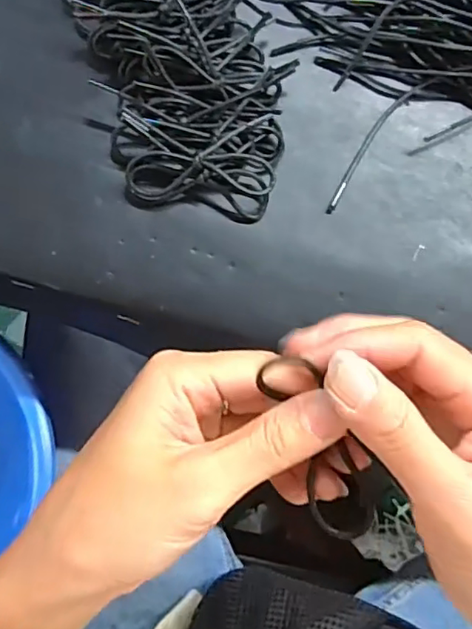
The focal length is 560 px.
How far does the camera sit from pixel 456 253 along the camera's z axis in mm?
292

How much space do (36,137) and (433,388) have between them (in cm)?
21.6

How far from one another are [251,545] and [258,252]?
0.772 metres

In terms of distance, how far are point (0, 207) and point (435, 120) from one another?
23.4cm

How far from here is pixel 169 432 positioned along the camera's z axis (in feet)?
0.657

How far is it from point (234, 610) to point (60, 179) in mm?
282

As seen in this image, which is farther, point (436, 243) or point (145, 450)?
point (436, 243)

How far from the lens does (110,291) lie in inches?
10.74

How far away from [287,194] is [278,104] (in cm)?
5.1

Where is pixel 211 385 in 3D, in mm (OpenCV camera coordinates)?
(-8, 24, 205)

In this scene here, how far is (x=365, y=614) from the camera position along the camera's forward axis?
1.164 feet

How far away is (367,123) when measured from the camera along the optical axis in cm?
29.3

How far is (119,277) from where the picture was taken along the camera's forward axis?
273 mm

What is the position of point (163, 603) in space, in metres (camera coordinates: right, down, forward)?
(-0.046, 0.183, 0.392)

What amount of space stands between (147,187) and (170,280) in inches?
1.86

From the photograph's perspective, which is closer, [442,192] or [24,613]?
[24,613]

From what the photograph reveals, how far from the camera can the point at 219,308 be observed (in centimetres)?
27.5

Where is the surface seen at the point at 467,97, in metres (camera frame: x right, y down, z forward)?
(0.129, -0.120, 0.293)

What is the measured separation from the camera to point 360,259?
284 millimetres

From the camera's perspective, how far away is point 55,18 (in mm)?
275

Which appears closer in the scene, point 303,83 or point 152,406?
point 152,406
